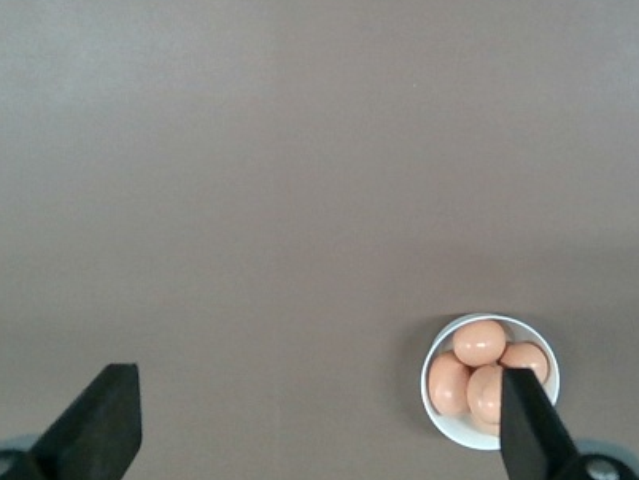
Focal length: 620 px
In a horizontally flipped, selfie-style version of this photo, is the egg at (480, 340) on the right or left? Left.
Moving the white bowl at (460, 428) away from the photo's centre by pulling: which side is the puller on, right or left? Right.
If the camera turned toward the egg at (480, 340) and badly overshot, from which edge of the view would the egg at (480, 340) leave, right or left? Left.
